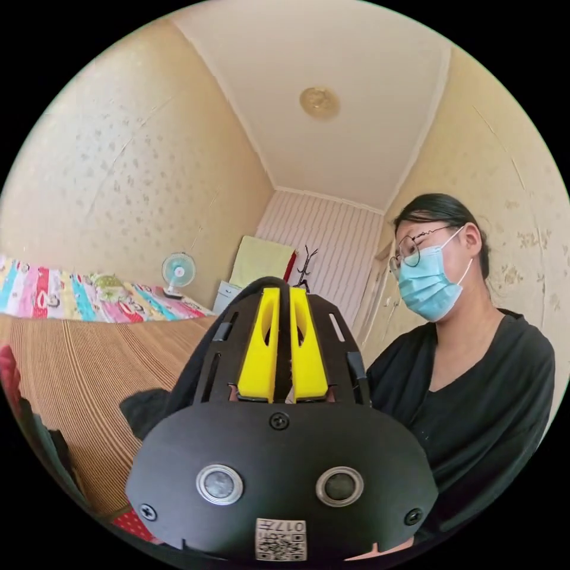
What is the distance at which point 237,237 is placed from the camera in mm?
3091

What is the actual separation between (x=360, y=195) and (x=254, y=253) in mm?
2494

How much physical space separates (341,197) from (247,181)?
2022mm

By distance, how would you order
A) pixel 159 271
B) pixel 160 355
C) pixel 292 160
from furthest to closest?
pixel 292 160
pixel 159 271
pixel 160 355

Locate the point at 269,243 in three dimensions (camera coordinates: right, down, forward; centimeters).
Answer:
(-35.2, -88.9, 306.8)

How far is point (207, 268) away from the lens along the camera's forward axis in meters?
2.594

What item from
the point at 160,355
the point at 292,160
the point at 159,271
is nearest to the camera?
the point at 160,355

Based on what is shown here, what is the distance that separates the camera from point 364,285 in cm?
305.0

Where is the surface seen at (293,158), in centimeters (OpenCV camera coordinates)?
(10.8, -250.1, 258.9)

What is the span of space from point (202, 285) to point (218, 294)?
41.9 centimetres

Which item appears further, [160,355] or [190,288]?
[190,288]

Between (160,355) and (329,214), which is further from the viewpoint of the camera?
(329,214)

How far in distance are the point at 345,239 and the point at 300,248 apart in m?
0.964

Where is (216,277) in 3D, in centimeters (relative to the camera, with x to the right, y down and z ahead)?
(-129.3, -24.1, 285.7)

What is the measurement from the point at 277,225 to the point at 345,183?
1687 millimetres

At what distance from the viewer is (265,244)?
3.078m

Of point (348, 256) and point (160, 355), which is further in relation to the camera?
point (348, 256)

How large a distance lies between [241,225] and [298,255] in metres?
1.280

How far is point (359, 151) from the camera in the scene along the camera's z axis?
1.962 m

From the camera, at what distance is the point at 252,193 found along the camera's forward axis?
118.07 inches

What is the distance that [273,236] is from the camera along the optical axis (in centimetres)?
349.2

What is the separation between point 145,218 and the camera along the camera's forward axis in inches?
52.96

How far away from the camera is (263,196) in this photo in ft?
11.060
